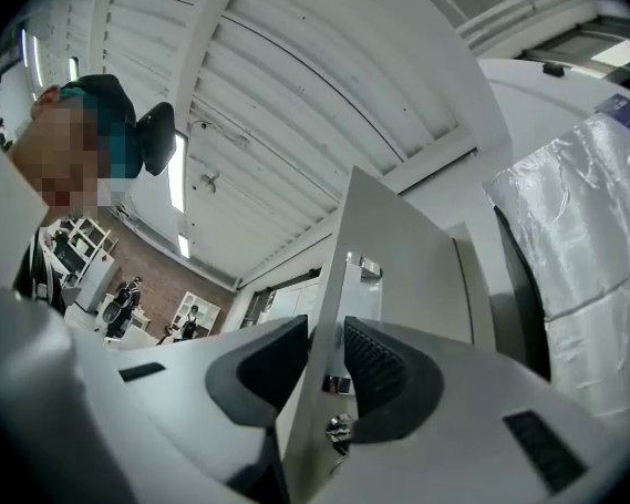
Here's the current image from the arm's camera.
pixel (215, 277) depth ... 4.55m.
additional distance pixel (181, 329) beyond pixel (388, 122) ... 2.37m.
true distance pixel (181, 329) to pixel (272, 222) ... 3.63m.
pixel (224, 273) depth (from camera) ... 4.87m.
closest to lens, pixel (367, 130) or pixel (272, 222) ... Pixel (367, 130).
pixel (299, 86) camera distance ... 0.84m.
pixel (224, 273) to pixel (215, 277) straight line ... 0.35m.
